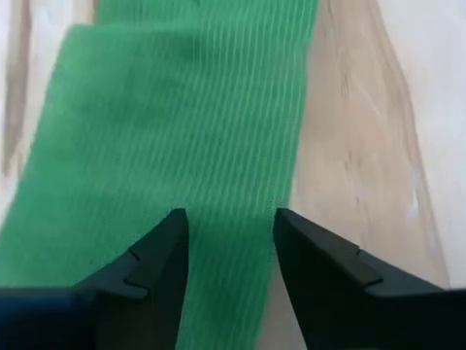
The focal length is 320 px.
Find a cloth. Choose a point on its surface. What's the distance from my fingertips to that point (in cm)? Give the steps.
Where the fingertips would meet: at (234, 227), depth ≈ 10.9 cm
Cloth: at (173, 110), depth ≈ 12.7 cm
Ahead = object depth - fingertip depth = 12.7 - 10.9 = 1.8 cm
Right of the fingertips ≈ -2.3 cm
Down from the fingertips ≈ -4.4 cm
Distance = √(ahead² + right² + down²) = √(1.8² + (-2.3)² + (-4.4)²) = 5.3 cm
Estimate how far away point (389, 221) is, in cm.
11.4
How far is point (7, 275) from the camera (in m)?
0.112
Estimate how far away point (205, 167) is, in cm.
12.0
